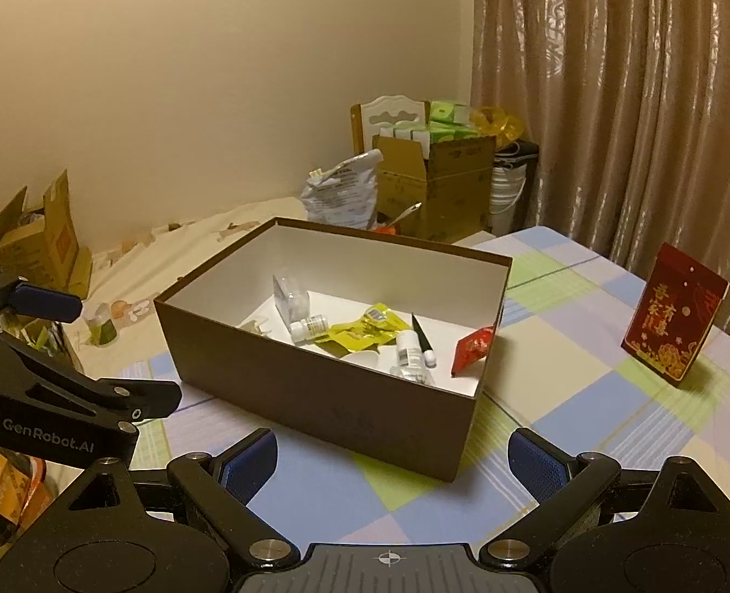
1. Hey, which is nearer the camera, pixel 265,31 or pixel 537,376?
Pixel 537,376
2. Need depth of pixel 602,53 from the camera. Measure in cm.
117.7 cm
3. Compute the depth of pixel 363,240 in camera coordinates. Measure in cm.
53.9 cm
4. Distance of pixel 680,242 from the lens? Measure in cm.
118.4 cm
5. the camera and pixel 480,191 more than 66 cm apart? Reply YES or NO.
YES
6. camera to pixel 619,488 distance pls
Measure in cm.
7.1 cm
